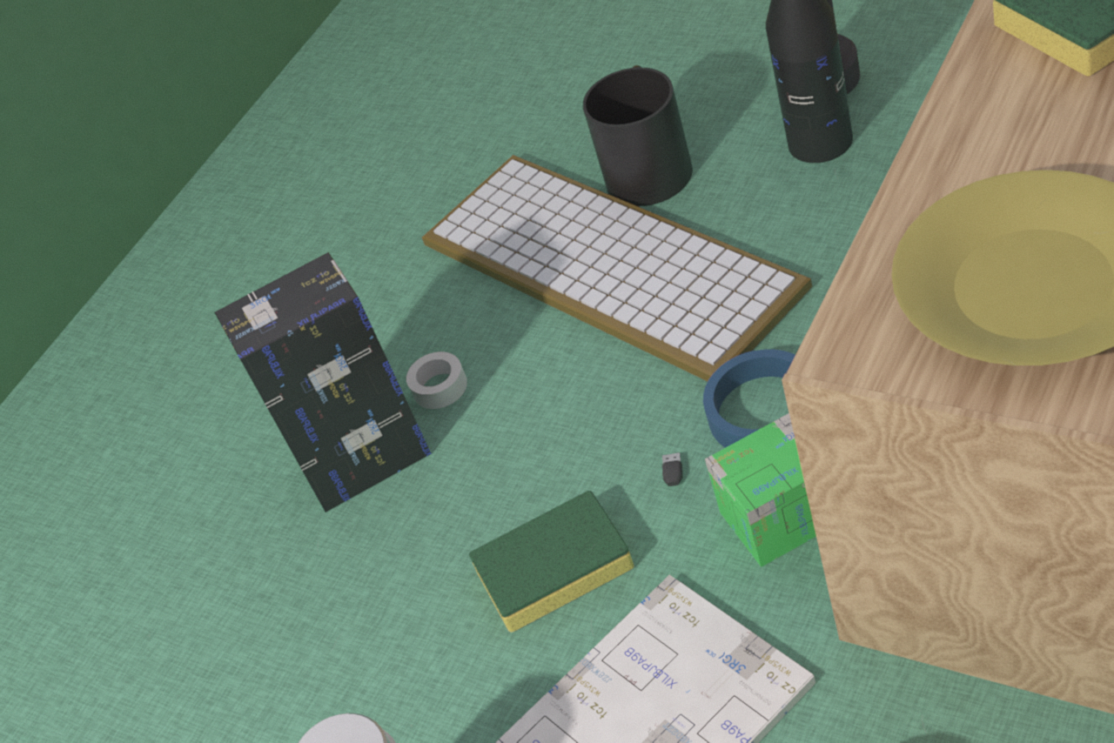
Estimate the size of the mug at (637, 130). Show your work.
Actual size: about 12.6 cm
Opposite edges: (620, 70), (658, 202)
Size in pixels = sqrt((658 - 620)^2 + (202 - 70)^2) = 137 px
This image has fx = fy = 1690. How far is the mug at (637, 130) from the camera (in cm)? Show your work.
Distance = focal length * actual size / size in pixels = 1690 * 12.6 / 137 = 155.4 cm
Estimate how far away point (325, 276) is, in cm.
130.0
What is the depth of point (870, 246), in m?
1.05
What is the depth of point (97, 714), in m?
1.31
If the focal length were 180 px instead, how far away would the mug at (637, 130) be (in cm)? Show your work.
Distance = focal length * actual size / size in pixels = 180 * 12.6 / 137 = 16.6 cm
